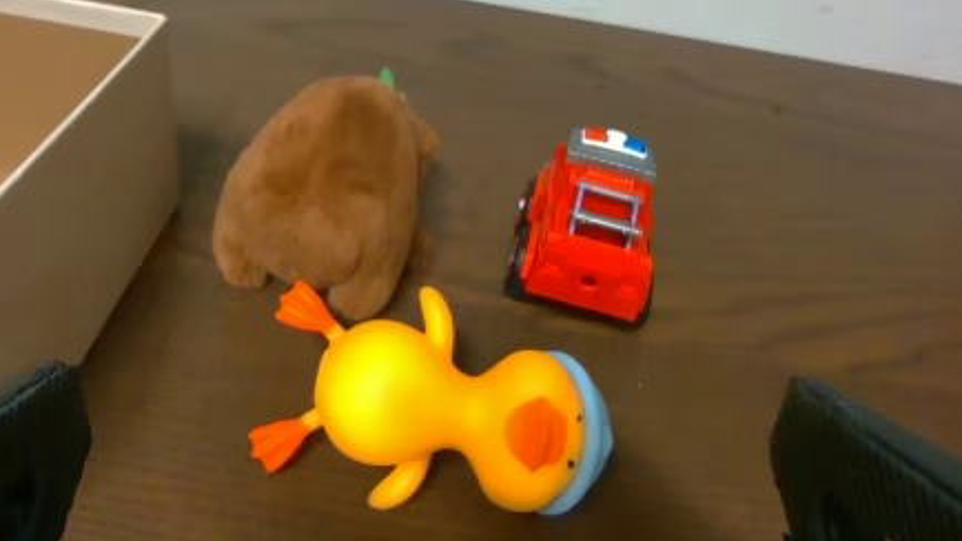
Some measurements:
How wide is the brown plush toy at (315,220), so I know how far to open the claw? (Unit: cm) Roughly 7.7 centimetres.
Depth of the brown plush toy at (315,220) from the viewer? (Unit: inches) That's 11.4 inches.
